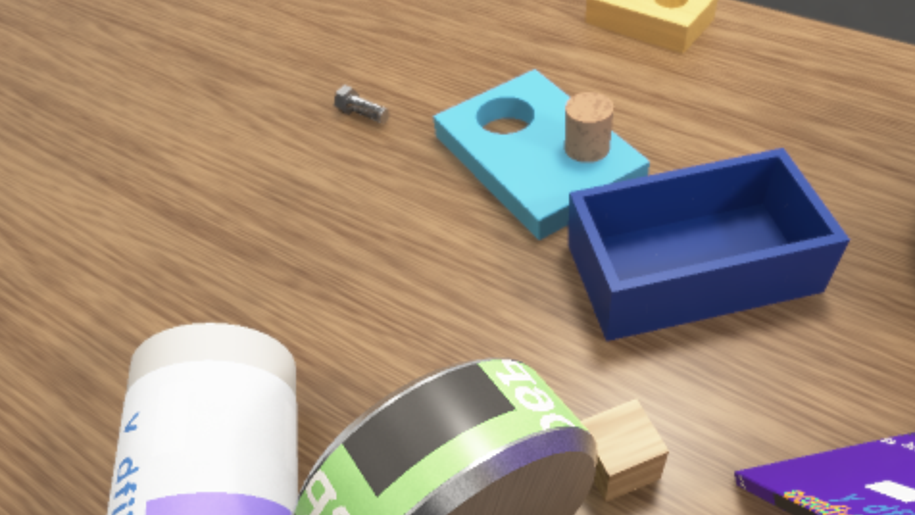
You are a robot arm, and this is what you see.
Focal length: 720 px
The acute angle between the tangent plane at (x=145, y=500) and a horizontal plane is 14 degrees.
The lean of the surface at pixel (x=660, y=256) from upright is 90 degrees.
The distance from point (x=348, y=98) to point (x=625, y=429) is 235mm.
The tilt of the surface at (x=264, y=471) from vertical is 33 degrees.
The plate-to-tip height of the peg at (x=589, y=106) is 23mm.
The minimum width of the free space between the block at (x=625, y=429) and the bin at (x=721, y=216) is 39mm.
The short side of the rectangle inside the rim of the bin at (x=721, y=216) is 45mm.
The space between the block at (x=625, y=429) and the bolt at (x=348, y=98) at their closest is 203mm.
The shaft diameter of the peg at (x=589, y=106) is 21mm.
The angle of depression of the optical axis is 48 degrees.
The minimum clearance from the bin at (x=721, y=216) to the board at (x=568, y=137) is 9mm.
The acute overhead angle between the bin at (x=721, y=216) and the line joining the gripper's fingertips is 11 degrees.
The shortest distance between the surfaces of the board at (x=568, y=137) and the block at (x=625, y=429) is 99mm.
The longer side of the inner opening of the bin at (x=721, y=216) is 83mm.
